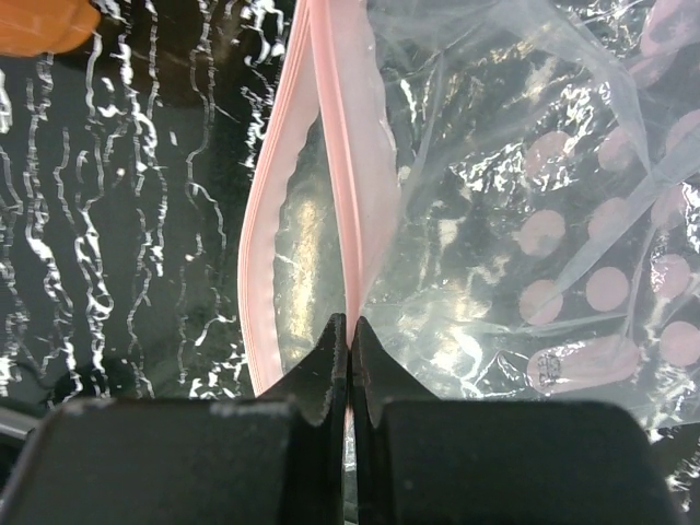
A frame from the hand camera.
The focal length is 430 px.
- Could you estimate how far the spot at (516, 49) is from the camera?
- 264 mm
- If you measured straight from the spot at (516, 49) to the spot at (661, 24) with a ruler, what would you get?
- 77 mm
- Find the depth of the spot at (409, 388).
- 84 mm
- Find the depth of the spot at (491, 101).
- 274 mm
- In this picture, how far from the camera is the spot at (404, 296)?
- 314 mm
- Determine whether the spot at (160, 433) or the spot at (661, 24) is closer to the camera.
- the spot at (160, 433)
